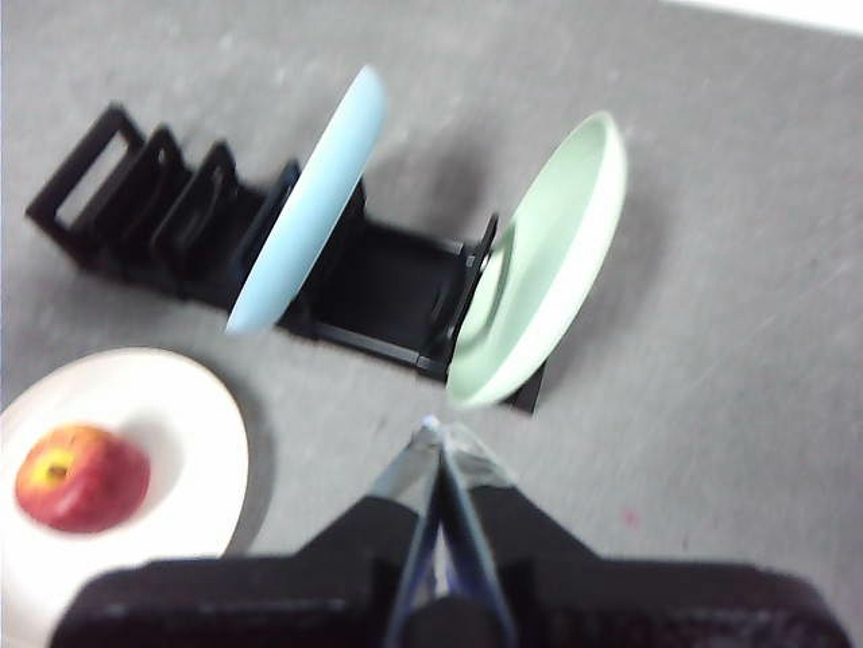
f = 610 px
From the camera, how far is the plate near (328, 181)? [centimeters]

33.0 cm

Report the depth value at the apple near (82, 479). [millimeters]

366 mm

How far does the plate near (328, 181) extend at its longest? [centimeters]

17.5 cm

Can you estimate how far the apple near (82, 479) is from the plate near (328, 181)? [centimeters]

23.2 cm

